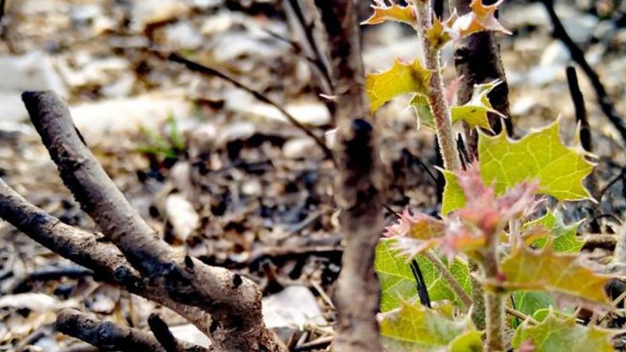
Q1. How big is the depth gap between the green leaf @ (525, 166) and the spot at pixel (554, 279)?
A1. ~4.6 centimeters

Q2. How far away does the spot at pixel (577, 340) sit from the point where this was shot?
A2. ~31.1 centimeters

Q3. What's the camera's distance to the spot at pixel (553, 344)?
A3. ~31.5 centimeters

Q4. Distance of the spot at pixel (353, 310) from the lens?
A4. ~29.5 centimeters

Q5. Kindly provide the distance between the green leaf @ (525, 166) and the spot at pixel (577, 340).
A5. ~6.1 centimeters

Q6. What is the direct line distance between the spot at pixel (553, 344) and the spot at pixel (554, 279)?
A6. ~2.9 centimeters

